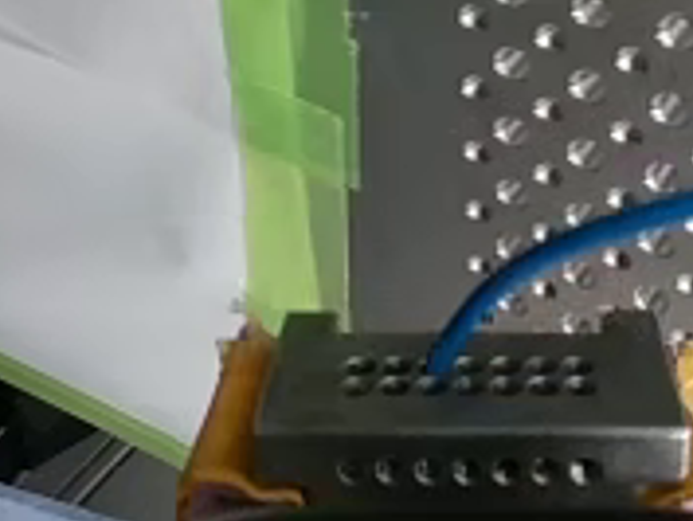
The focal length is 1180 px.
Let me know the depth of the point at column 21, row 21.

39.7 centimetres, roughly.

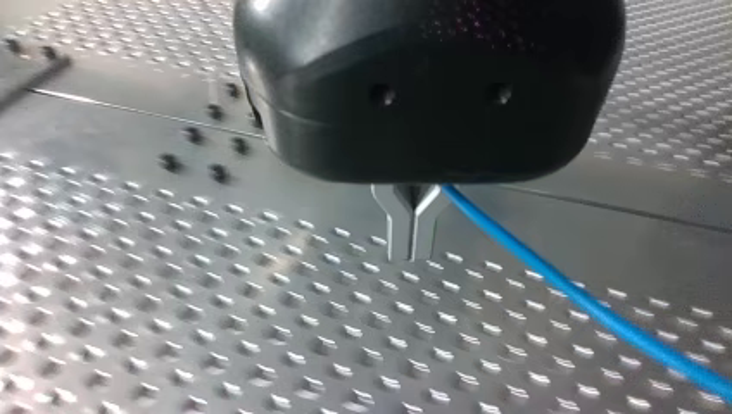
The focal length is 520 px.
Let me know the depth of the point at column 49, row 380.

20.6 centimetres, roughly.

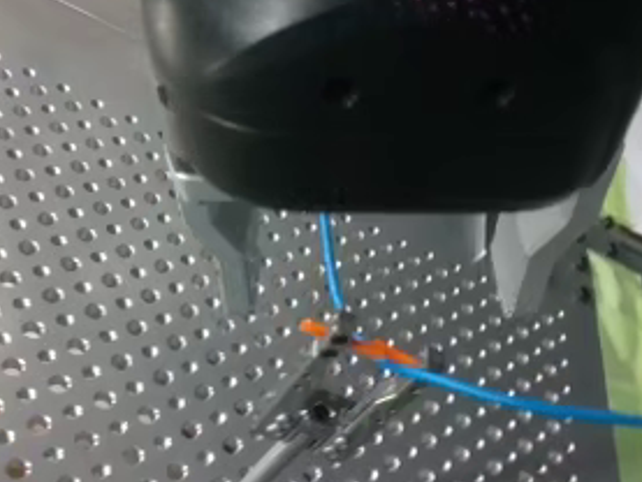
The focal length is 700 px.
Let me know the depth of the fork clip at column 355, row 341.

17.5 centimetres, roughly.

